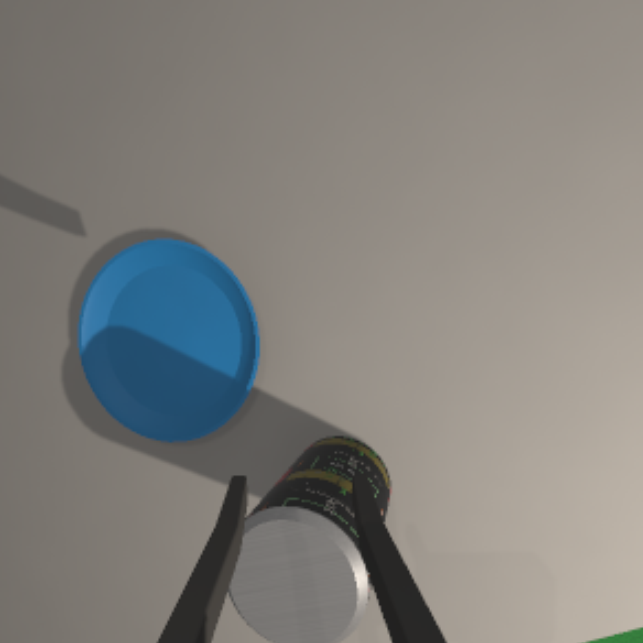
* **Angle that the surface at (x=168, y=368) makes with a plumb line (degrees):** 90 degrees
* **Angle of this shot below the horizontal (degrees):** 77 degrees
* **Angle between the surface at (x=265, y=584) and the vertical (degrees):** 90 degrees
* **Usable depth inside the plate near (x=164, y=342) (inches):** 0.4 inches
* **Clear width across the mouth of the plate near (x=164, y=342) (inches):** 5.4 inches
